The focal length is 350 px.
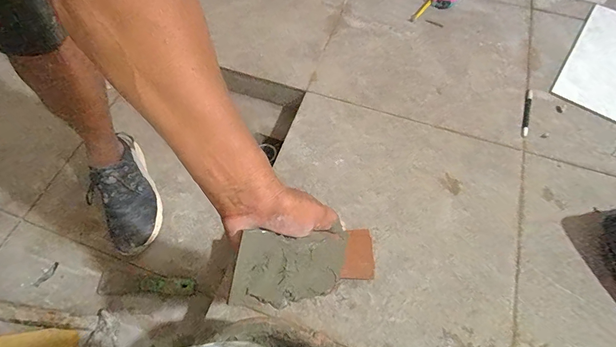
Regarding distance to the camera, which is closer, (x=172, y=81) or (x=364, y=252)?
(x=172, y=81)

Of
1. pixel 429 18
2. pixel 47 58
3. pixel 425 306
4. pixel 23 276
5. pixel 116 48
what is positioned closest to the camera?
pixel 116 48

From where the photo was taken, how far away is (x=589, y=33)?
32.80 inches

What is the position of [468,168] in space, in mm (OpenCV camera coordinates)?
(323, -10, 733)

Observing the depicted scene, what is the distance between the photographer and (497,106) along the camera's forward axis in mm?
809

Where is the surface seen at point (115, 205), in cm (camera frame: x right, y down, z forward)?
(-39.0, 6.4, 69.6)

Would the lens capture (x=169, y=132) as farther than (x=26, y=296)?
No

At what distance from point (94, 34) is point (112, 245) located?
0.576m

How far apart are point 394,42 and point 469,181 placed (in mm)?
380

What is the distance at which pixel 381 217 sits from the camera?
681mm

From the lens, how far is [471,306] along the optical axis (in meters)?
0.615

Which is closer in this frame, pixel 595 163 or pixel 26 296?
pixel 26 296

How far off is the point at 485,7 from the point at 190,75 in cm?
90.7

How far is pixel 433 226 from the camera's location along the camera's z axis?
0.679 m

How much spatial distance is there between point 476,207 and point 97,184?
74.9 centimetres

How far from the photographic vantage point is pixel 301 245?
1.206ft

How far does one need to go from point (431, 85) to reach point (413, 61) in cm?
7.6

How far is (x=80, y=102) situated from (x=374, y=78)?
0.601 m

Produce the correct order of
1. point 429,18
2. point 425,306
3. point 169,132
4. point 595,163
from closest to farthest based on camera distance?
point 169,132 < point 425,306 < point 595,163 < point 429,18

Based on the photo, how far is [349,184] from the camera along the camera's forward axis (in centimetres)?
71.3

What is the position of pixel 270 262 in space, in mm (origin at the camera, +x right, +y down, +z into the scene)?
(-38, 87, 346)

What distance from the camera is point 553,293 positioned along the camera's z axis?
2.086ft

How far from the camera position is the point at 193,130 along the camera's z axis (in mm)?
302
